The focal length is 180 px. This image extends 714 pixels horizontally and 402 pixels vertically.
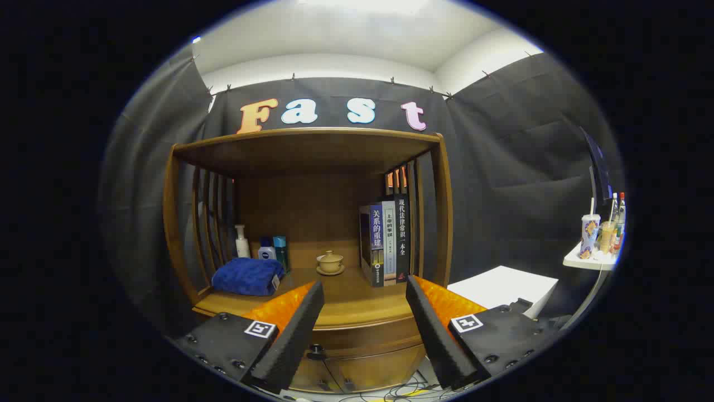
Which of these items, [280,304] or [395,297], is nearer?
[280,304]

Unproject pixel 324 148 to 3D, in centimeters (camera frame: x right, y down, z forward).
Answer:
(-8.1, -14.9, 36.9)

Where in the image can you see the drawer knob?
[316, 352]

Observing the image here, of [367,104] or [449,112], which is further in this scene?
[449,112]

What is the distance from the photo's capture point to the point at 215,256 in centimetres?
36.5

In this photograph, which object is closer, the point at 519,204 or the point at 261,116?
the point at 519,204

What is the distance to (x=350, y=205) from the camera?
25.80 inches

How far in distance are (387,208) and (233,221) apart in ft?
1.673

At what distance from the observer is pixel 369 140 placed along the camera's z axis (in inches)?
13.47

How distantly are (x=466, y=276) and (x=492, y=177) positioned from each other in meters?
0.845

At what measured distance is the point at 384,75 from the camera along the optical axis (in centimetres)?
118.3

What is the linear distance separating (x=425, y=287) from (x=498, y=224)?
46.27 inches

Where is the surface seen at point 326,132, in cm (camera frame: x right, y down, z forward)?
(-6.4, -15.3, 29.3)

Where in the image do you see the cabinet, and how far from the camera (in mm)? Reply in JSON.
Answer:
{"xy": [312, 167], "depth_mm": 527}

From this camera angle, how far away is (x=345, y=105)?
1070 millimetres

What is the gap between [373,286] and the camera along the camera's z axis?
0.443m

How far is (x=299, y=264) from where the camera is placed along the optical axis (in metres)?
0.608

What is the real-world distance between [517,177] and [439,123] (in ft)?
2.600

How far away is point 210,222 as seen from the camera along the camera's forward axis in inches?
14.55
